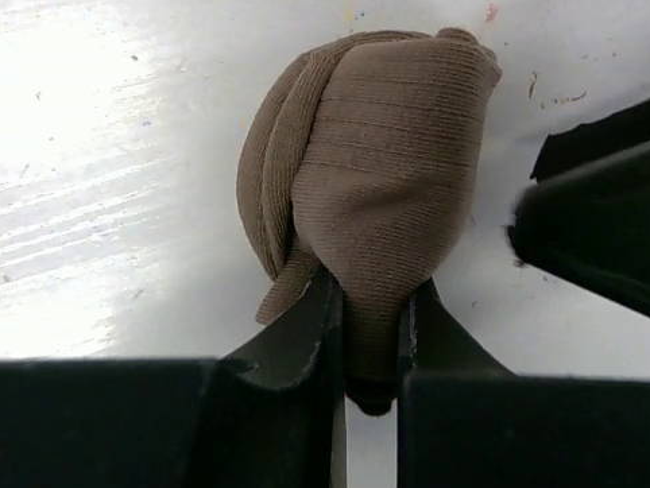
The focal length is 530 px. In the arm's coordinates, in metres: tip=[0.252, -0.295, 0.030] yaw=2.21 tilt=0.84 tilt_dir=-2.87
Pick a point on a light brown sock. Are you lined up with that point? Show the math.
Light brown sock: pixel (358, 175)
Spot straight below the gripper: (363, 255)
Gap right in the image ≈ -0.014 m
Gap up in the image ≈ 0.028 m
Image right, in the arm's axes = (cos(yaw), sin(yaw)) = (cos(2.21), sin(2.21)) = (-0.597, 0.803)
Image up, in the arm's axes = (-sin(yaw), cos(yaw)) = (-0.803, -0.597)
Move = gap right × image right + gap up × image up = -0.014 × (-0.597, 0.803) + 0.028 × (-0.803, -0.597) = (-0.014, -0.028) m
New position = tip + move = (0.252, -0.295) + (-0.014, -0.028) = (0.238, -0.323) m
Length of the move = √((-0.014)² + (-0.028)²) = 0.031 m
Lined up (within 0.02 m)? 0.031 ≥ 0.02, so no
